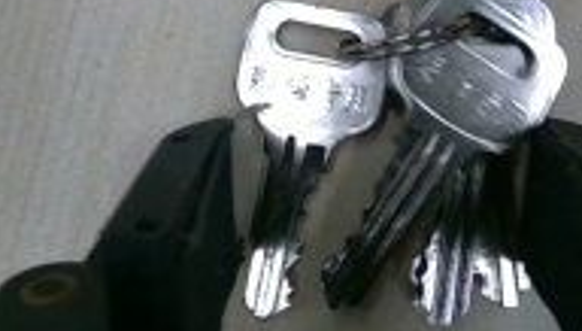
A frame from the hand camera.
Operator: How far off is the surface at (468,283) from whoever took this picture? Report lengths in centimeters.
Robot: I'd say 10.5 cm.
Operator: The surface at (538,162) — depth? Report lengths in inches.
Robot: Maybe 3.4 in.
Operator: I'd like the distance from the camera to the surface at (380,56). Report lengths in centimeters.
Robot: 10.2 cm.
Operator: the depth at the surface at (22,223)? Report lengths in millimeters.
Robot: 111 mm or so.
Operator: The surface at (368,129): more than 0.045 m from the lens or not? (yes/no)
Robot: yes
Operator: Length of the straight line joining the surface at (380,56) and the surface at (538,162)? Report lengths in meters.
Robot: The distance is about 0.030 m.
